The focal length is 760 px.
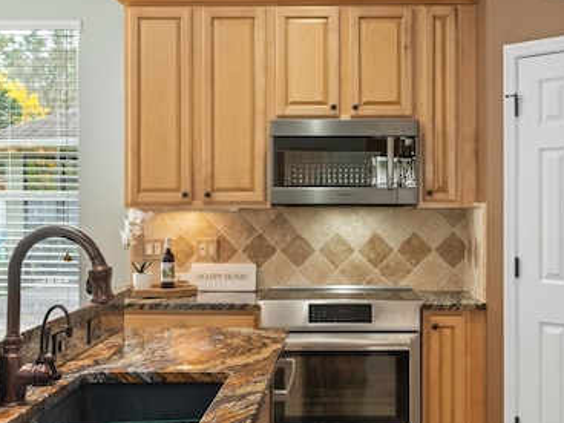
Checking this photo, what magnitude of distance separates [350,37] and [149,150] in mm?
1203

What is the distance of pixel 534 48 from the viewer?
11.1 feet

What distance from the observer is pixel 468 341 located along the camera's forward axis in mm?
3666

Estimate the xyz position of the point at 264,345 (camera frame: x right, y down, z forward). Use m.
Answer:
(-0.05, 0.41, 2.35)

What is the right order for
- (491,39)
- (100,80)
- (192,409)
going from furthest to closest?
1. (100,80)
2. (491,39)
3. (192,409)

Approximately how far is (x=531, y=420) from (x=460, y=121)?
4.93 feet

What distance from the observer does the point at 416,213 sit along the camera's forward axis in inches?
168

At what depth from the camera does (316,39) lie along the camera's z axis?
3.96 metres

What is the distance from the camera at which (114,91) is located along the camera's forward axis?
4468 mm

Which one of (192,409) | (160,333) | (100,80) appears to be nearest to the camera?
(192,409)

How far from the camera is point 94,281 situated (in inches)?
77.1

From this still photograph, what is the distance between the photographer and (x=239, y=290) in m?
4.27

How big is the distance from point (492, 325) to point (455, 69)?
1.31 meters

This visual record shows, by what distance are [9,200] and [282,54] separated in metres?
1.84

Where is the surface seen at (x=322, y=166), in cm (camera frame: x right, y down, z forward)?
(21, -23, 391)

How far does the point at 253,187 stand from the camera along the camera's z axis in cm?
400

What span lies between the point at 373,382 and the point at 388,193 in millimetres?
940

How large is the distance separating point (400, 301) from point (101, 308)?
5.51 ft

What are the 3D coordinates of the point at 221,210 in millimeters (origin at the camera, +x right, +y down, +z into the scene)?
(-339, -5, 4354)

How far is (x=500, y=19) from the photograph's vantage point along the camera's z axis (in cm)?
354

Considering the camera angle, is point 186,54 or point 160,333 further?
point 186,54

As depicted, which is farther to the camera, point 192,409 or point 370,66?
point 370,66

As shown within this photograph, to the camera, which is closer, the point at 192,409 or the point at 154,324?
the point at 192,409
